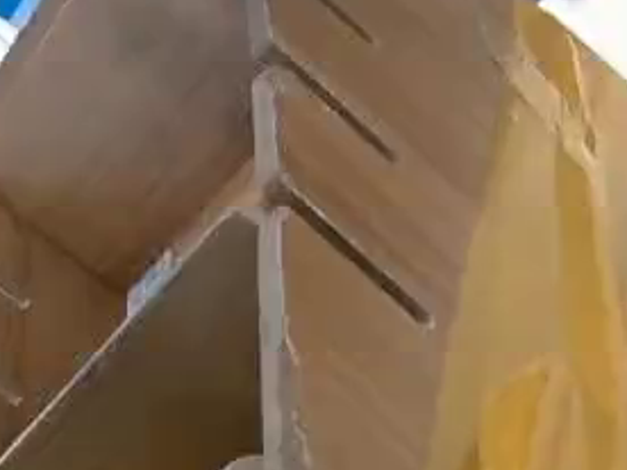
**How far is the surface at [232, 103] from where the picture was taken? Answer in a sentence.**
The surface at [232, 103] sits 24.0cm from the camera.

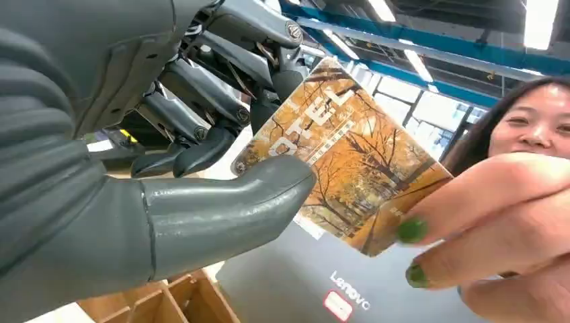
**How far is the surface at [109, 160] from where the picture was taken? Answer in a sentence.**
The surface at [109, 160] sits 56.1cm from the camera.

